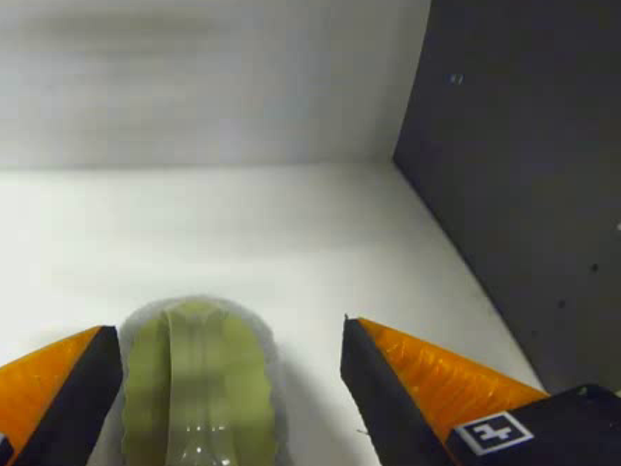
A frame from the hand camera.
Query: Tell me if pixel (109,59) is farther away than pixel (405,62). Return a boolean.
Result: False
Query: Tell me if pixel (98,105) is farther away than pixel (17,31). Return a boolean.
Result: True
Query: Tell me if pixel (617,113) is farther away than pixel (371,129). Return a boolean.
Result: False
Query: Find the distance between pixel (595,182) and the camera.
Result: Roughly 19.2 cm.
